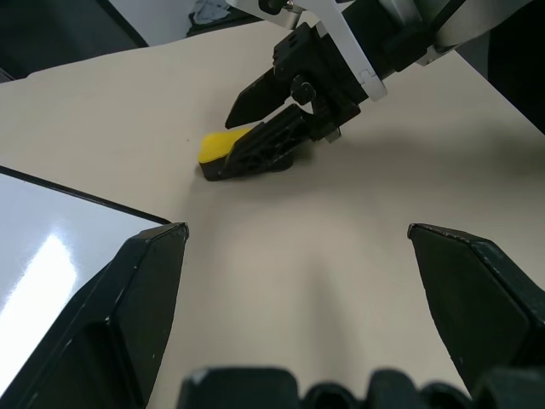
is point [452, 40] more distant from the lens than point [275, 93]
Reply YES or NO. NO.
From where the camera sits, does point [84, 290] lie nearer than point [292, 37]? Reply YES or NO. YES.
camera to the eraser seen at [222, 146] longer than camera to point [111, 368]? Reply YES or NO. YES.
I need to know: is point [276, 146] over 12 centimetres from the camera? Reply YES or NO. YES.
